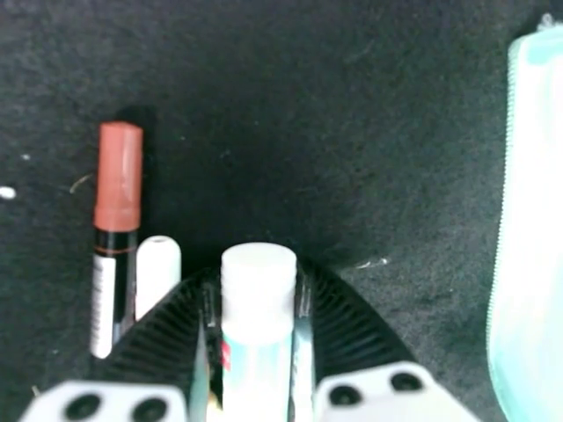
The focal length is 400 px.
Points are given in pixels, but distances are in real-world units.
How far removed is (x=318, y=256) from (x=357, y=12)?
0.08 meters

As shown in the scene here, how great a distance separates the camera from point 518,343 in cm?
16.6

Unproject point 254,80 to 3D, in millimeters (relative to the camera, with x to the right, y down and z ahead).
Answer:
(-10, -38, 114)

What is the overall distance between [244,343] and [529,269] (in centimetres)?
11.7

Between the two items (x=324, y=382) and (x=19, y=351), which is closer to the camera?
(x=324, y=382)

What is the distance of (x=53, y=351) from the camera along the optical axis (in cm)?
11.8

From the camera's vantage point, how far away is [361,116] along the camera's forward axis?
124mm

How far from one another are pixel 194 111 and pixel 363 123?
52 millimetres

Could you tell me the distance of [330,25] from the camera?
115 millimetres

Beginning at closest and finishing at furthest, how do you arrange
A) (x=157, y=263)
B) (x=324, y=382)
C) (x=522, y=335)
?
(x=324, y=382) → (x=157, y=263) → (x=522, y=335)

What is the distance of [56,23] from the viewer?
3.93 inches

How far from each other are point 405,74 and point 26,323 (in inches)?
5.35

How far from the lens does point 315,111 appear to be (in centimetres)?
12.0

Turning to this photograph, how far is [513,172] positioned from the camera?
0.14 m

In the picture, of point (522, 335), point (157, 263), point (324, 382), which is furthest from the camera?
point (522, 335)

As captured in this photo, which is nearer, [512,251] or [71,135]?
[71,135]

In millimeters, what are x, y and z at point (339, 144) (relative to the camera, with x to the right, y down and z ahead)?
(15, -21, 124)

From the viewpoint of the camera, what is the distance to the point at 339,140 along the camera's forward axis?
0.407 ft

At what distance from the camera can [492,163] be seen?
14.1cm

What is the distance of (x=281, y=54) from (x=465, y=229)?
0.09 m

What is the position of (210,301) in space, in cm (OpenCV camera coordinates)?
(-2.4, 2.7, 11.9)

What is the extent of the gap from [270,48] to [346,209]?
0.05m
